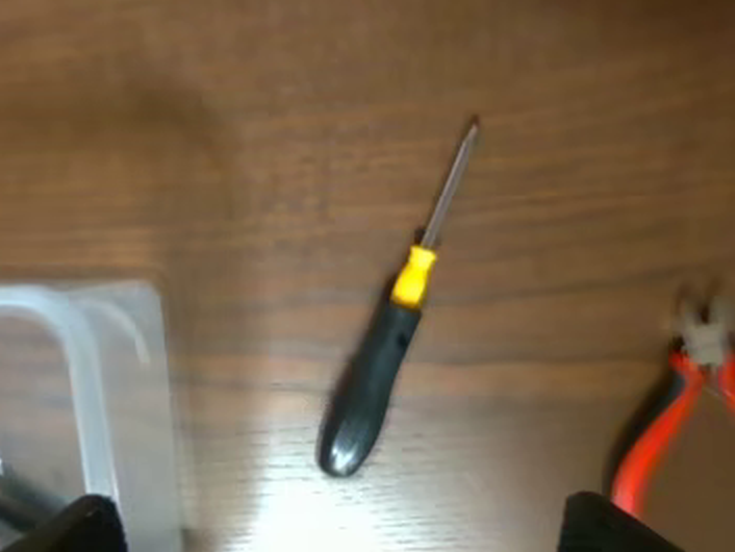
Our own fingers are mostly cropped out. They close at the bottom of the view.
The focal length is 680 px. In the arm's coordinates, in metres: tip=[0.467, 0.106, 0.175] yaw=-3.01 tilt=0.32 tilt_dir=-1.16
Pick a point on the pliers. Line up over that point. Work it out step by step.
Pliers: pixel (702, 357)
Where the gripper would land: (371, 336)
Error right in the picture ≈ 0.127 m
Error up in the picture ≈ -0.007 m
Picture right, in the arm's axes = (cos(yaw), sin(yaw)) = (cos(-3.01), sin(-3.01)) = (-0.991, -0.131)
Picture up, in the arm's axes = (-sin(yaw), cos(yaw)) = (0.131, -0.991)
Move = error right · picture right + error up · picture up = 0.127 · (-0.991, -0.131) + (-0.007) · (0.131, -0.991) = (-0.127, -0.010) m
New position = tip + move = (0.467, 0.106) + (-0.127, -0.010) = (0.340, 0.096) m
Length of the move = √((-0.127)² + (-0.010)²) = 0.127 m
Lined up before moving (within 0.02 m)? 0.127 ≥ 0.02, so no
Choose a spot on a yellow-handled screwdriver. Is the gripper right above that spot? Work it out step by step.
Yellow-handled screwdriver: pixel (361, 400)
Where the gripper would land: (371, 336)
Error right in the picture ≈ -0.003 m
Error up in the picture ≈ -0.025 m
Picture right, in the arm's axes = (cos(yaw), sin(yaw)) = (cos(-3.01), sin(-3.01)) = (-0.991, -0.131)
Picture up, in the arm's axes = (-sin(yaw), cos(yaw)) = (0.131, -0.991)
Move = error right · picture right + error up · picture up = -0.003 · (-0.991, -0.131) + (-0.025) · (0.131, -0.991) = (0.000, 0.025) m
New position = tip + move = (0.467, 0.106) + (0.000, 0.025) = (0.467, 0.131) m
Length of the move = √(0.000² + 0.025²) = 0.025 m
Lined up (within 0.02 m)? 0.025 ≥ 0.02, so no
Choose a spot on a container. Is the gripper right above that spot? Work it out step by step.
Container: pixel (17, 369)
Where the gripper would land: (371, 336)
Error right in the picture ≈ -0.156 m
Error up in the picture ≈ -0.021 m
Picture right, in the arm's axes = (cos(yaw), sin(yaw)) = (cos(-3.01), sin(-3.01)) = (-0.991, -0.131)
Picture up, in the arm's axes = (-sin(yaw), cos(yaw)) = (0.131, -0.991)
Move = error right · picture right + error up · picture up = -0.156 · (-0.991, -0.131) + (-0.021) · (0.131, -0.991) = (0.152, 0.041) m
New position = tip + move = (0.467, 0.106) + (0.152, 0.041) = (0.619, 0.147) m
Length of the move = √(0.152² + 0.041²) = 0.157 m
Lined up (within 0.02 m)? 0.157 ≥ 0.02, so no
